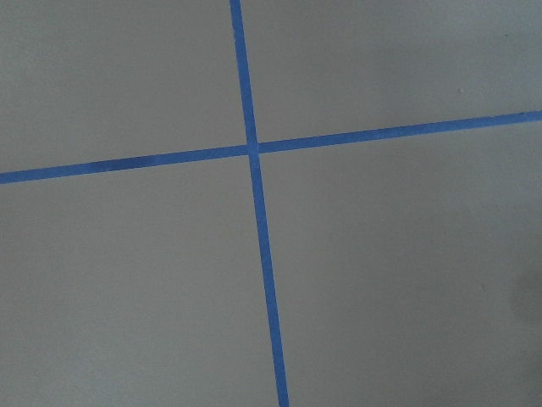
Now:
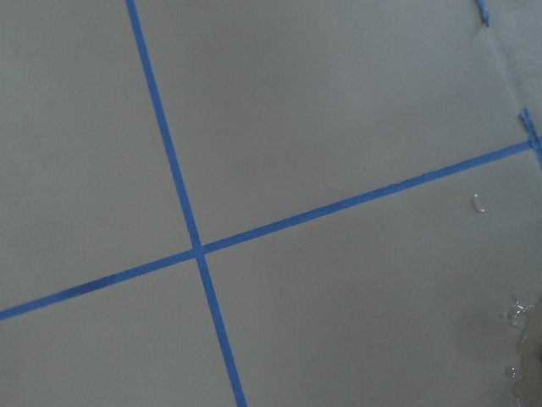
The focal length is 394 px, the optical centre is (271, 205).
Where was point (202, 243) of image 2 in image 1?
[259, 141]
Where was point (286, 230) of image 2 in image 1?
[356, 144]
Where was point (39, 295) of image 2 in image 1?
[64, 162]
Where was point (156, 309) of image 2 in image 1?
[195, 202]
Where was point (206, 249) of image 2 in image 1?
[262, 148]
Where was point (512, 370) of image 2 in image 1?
out of view
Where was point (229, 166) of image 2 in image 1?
[305, 56]
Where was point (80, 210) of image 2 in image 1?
[123, 73]
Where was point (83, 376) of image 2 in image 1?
[104, 260]
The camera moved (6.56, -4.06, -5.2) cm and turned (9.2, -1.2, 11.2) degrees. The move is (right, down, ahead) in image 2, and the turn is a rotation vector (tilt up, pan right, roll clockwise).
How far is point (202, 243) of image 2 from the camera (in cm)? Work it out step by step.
Match in image 1: (259, 141)
Lens distortion: small
With the camera's turn undone = (259, 141) rotated by (-9.2, 1.2, -11.2) degrees = (261, 207)
Parallax in x = 261 - 202 = 59 px
Pixels from centre = 261 - 271 = -10 px
Depth = (focal length × move right - pixels from centre × move ahead) / parallax = (394 × 6.56 - (-10) × (-5.2)) / 59 = (2584.64 - 52) / 59 = 2532.64 / 59 = 42.9 cm
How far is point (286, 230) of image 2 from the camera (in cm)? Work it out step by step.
Match in image 1: (356, 144)
Lens distortion: small
With the camera's turn undone = (356, 144) rotated by (-9.2, 1.2, -11.2) degrees = (356, 191)
Parallax in x = 356 - 286 = 70 px
Pixels from centre = 356 - 271 = 85 px
Depth = (focal length × move right - pixels from centre × move ahead) / parallax = (394 × 6.56 - 85 × (-5.2)) / 70 = (2584.64 - (-442)) / 70 = 3026.64 / 70 = 43.2 cm
